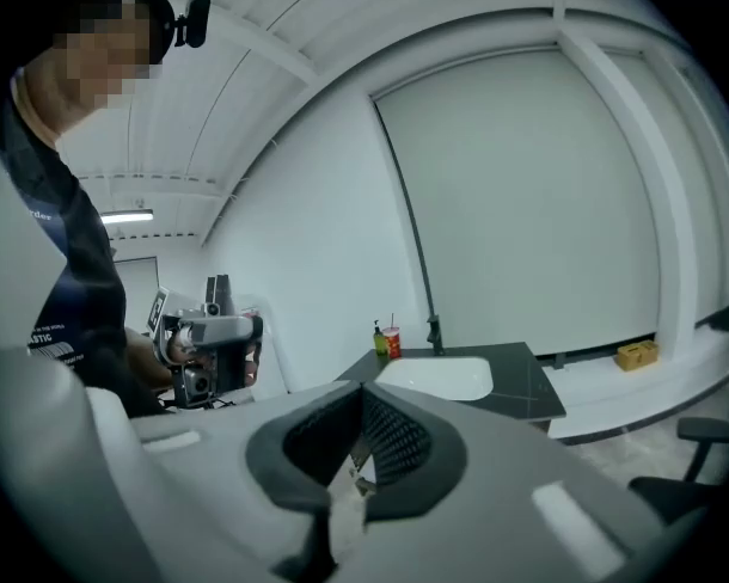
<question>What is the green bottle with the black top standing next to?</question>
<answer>It's next to a red cup with a straw.</answer>
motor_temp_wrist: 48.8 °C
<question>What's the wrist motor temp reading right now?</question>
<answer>The wrist motor temperature reads 48.8 °C.</answer>
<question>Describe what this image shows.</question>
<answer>A fisheye view past a gripper's dark jaws shows a white room with a sink counter, a large pale panel on the wall, and a person on the left holding a handheld device with a camera.</answer>
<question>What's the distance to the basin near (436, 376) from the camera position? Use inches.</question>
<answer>Around 24.7in</answer>
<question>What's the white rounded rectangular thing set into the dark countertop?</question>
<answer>It's a sink basin.</answer>
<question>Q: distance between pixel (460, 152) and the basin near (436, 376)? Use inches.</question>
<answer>Around 43.1in</answer>
